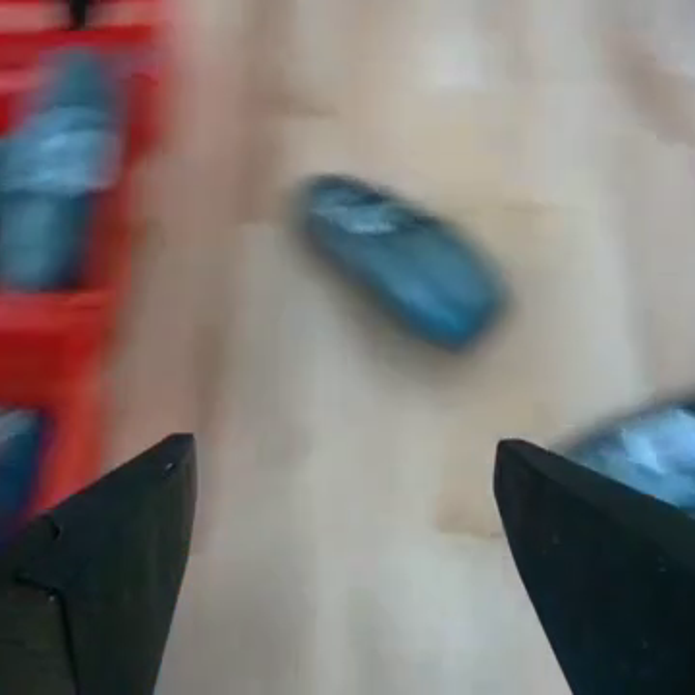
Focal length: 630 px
The remaining forward travel before the fingers are even with the loose ovals seen at column 402, row 259 is 0.15 m.
Laterally, the loose ovals seen at column 402, row 259 lies away from the gripper tips by 0.03 m right.
